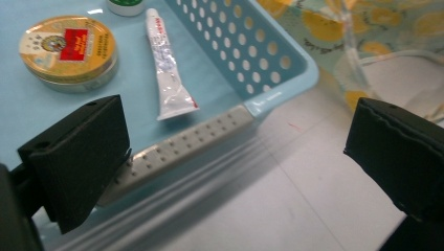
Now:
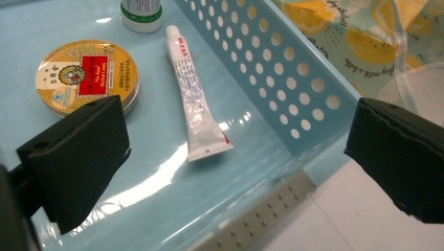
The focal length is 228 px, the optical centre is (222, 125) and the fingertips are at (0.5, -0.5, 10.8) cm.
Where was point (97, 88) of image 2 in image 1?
[76, 55]
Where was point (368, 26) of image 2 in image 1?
[319, 7]
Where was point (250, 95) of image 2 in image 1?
[222, 70]
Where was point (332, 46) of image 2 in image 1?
[292, 27]
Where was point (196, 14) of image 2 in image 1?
[175, 0]
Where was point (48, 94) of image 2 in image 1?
[30, 58]
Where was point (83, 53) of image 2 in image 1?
[65, 26]
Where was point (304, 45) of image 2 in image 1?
[258, 13]
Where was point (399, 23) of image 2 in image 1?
[343, 2]
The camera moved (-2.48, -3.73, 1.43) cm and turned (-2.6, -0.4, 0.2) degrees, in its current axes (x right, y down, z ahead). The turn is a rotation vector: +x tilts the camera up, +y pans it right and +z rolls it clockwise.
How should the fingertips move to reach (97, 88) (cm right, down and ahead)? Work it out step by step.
Match in image 1: (76, 55)
Lens distortion: small
Without the rotation = (76, 55) rotated by (2.6, 0.4, -0.2) degrees = (76, 44)
Shift in y = 44 - 88 = -44 px
Pixels from centre = 44 - 125 = -81 px
Depth = (focal length * move down - pixels from centre * move ahead) / shift = (228 * (-3.73) - (-81) * 1.43) / (-44) = (-850.44 - (-115.83)) / (-44) = -734.61 / (-44) = 16.7 cm
Right of the camera = (x - centre x) * depth / focal length = (97 - 222) * 16.7 / 228 = -9.2 cm
Down from the camera = (y - centre y) * depth / focal length = (88 - 125) * 16.7 / 228 = -2.7 cm
Offset = (right, down, depth) - fingertips = (-9.2, -2.7, 16.7) - (0.5, -0.5, 10.8) = (-9.7, -2.2, 5.9) cm
Between the fingers? no
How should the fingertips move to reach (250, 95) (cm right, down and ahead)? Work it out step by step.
Match in image 1: (222, 70)
Lens distortion: small
Without the rotation = (222, 70) rotated by (2.6, 0.4, -0.2) degrees = (223, 59)
Shift in y = 59 - 95 = -36 px
Pixels from centre = 59 - 125 = -66 px
Depth = (focal length * move down - pixels from centre * move ahead) / shift = (228 * (-3.73) - (-66) * 1.43) / (-36) = (-850.44 - (-94.38)) / (-36) = -756.06 / (-36) = 21.0 cm
Right of the camera = (x - centre x) * depth / focal length = (250 - 222) * 21.0 / 228 = 2.6 cm
Down from the camera = (y - centre y) * depth / focal length = (95 - 125) * 21.0 / 228 = -2.8 cm
Offset = (right, down, depth) - fingertips = (2.6, -2.8, 21.0) - (0.5, -0.5, 10.8) = (2.1, -2.3, 10.2) cm
Between the fingers? no
